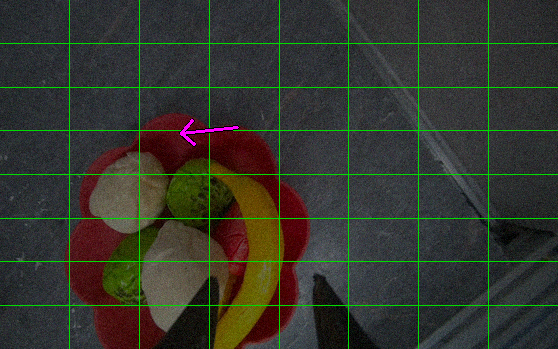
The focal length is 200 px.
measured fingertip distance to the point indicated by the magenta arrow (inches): 7
